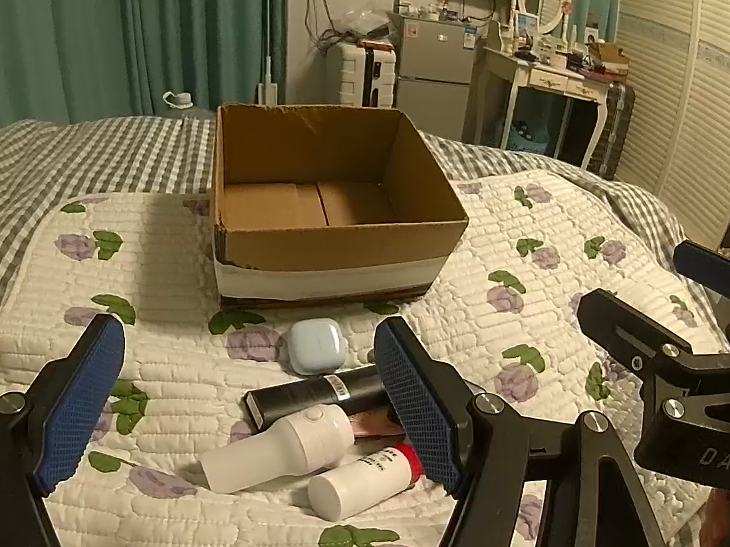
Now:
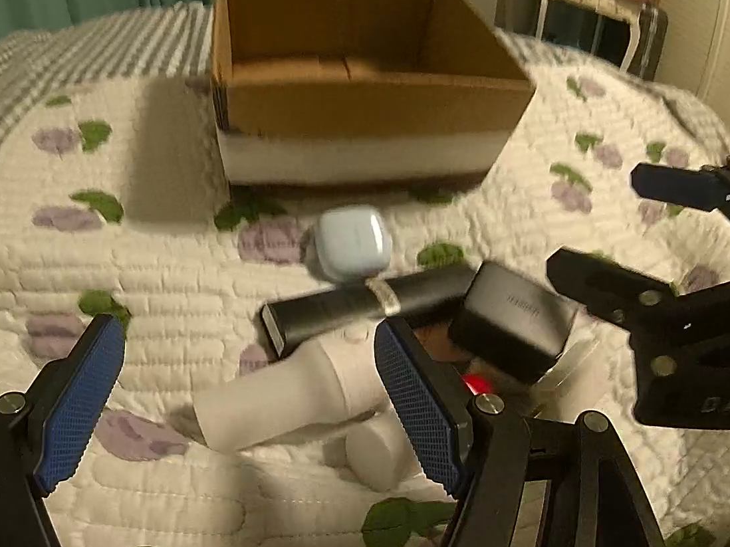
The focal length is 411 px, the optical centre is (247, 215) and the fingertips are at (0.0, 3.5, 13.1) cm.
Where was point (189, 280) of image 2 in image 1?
[192, 374]
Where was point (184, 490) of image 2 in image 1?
[197, 517]
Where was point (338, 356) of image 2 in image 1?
[302, 429]
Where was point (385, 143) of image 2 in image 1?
[345, 270]
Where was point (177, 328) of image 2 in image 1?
[183, 408]
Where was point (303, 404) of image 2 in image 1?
[277, 462]
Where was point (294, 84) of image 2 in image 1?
[275, 230]
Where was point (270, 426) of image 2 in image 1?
[253, 477]
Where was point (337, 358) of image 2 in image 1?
[301, 431]
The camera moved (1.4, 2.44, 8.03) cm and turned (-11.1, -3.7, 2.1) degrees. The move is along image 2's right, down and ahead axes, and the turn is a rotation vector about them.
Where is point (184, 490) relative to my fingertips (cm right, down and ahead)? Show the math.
Same point in image 1: (197, 517)
Lens distortion: too large to triangulate
Estimated depth ≈ 12.6 cm
Right of the camera ≈ -2.3 cm
Down from the camera ≈ 10.2 cm
Offset = (right, down, depth) - fingertips = (-2.3, 10.2, 12.6) - (0.0, 3.5, 13.1) = (-2.3, 6.7, -0.5) cm
Is that point where the fingertips would close? no
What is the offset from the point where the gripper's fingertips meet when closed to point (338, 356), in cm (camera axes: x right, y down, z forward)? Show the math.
Same point in image 1: (302, 429)
Lens distortion: too large to triangulate
Estimated depth ≈ 16.4 cm
Right of the camera ≈ 3.9 cm
Down from the camera ≈ 6.0 cm
Offset = (right, down, depth) - fingertips = (3.9, 6.0, 16.4) - (0.0, 3.5, 13.1) = (3.9, 2.5, 3.3) cm
Is that point where the fingertips would close? no
